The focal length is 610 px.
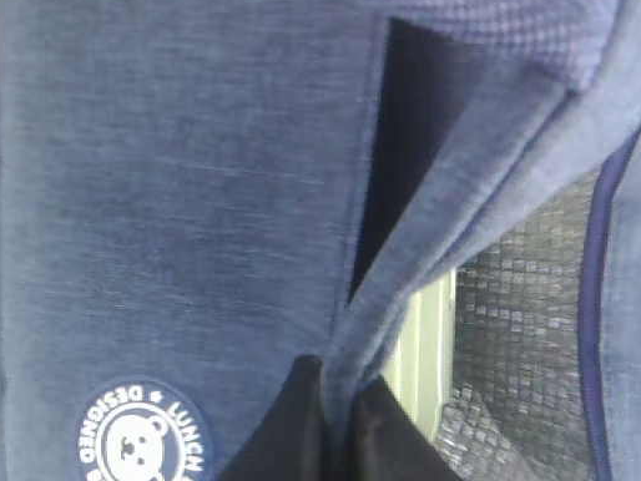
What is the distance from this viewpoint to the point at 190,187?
0.125m

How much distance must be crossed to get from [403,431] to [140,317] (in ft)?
0.216

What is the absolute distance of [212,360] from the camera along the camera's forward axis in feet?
0.417

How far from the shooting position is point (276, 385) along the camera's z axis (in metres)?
0.125

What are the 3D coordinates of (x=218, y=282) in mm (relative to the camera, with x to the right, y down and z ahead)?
(-21, 9, 126)

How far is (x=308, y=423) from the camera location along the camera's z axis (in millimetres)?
91

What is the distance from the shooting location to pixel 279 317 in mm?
124

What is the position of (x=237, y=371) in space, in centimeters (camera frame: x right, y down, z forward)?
(-1.7, 2.7, 12.6)

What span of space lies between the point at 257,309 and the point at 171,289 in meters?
0.019

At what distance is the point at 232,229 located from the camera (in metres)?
0.124

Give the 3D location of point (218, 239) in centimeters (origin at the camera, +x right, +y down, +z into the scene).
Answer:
(-2.1, 0.0, 12.5)

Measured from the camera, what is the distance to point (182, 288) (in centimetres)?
12.7

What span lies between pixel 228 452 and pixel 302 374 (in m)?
0.034

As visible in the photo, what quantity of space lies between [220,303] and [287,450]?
48mm

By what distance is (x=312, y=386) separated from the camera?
103 mm

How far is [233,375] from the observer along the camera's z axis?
12.6cm
